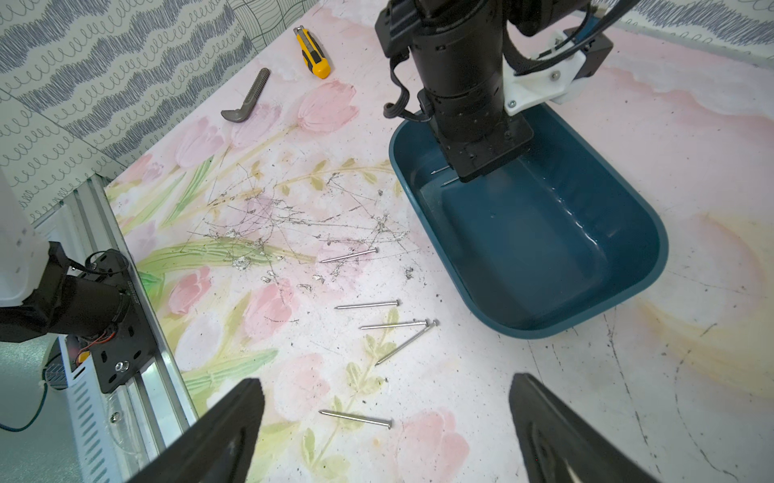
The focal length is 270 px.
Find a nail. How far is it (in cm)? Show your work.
Position in the image: (323, 411)
Opposite edges: (321, 413), (391, 424)
Apparent size = √((391 - 321)² + (424 - 413)²) = 71 px
Real size ≈ 7.1 cm
Distance from the camera = focal length × real size / apparent size = 270 × 7.1 / 71 = 27.0 cm
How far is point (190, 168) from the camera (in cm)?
46.8
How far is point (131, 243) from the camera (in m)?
0.429
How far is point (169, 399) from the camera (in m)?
0.314
